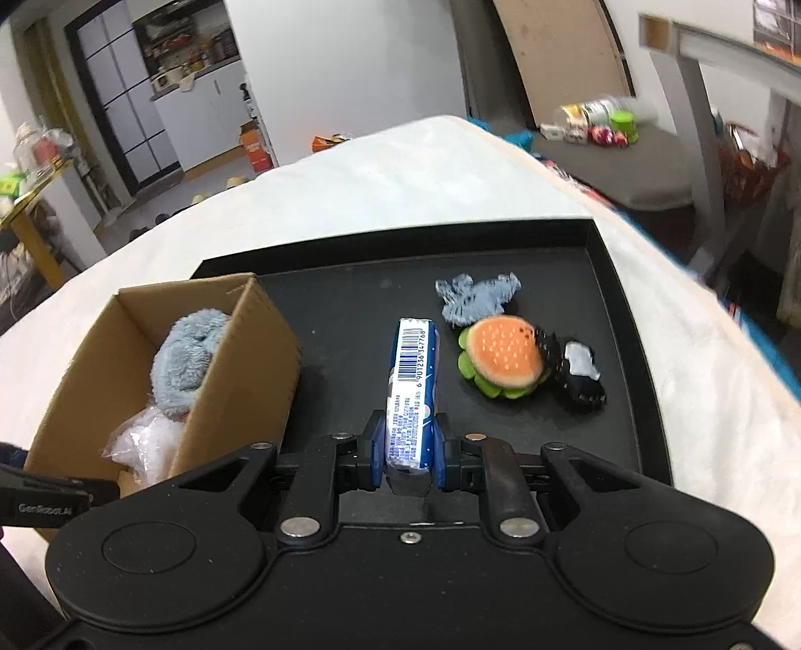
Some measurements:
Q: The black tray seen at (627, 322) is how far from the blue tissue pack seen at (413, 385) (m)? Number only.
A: 0.177
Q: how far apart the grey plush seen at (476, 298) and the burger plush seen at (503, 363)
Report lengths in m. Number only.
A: 0.061
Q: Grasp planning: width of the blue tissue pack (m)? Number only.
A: 0.017
